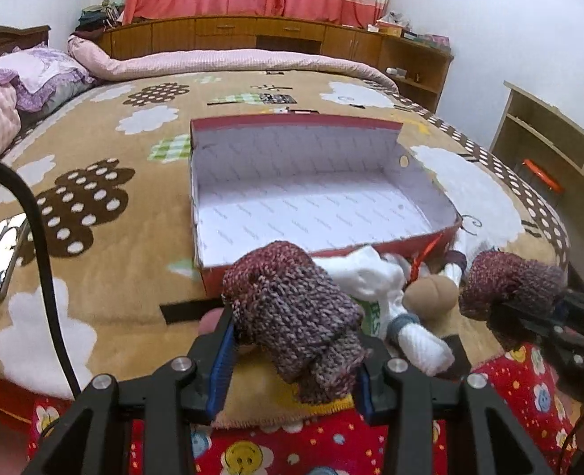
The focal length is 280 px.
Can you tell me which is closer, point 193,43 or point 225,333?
point 225,333

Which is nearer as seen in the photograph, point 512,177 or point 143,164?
point 143,164

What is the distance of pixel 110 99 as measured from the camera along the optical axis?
68.5 centimetres

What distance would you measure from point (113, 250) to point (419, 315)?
0.307 metres

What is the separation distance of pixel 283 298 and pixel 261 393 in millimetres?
129

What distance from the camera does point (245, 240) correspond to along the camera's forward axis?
0.883 feet

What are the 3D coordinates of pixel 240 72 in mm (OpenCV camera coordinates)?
(-203, -665, 944)

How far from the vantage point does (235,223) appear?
28.1 cm

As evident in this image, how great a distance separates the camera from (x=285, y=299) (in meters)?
0.088

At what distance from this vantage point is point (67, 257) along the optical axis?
0.226 metres

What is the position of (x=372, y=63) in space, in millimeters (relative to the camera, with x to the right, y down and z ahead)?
(724, -1545, 1999)

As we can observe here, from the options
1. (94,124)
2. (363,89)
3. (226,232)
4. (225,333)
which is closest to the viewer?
(225,333)

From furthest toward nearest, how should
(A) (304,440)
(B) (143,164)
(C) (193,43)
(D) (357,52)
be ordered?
1. (D) (357,52)
2. (C) (193,43)
3. (B) (143,164)
4. (A) (304,440)

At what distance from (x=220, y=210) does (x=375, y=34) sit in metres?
2.430

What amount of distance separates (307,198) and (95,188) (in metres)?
0.303

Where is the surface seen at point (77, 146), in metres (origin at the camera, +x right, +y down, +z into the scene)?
(-0.469, -0.204, 0.440)

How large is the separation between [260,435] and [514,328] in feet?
0.608

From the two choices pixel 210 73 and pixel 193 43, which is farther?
pixel 193 43

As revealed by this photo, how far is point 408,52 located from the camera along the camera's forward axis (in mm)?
1770

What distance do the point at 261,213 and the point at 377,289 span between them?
16.2 cm

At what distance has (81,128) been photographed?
0.512 m

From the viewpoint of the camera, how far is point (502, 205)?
41.4cm

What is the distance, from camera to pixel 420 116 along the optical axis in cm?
76.6
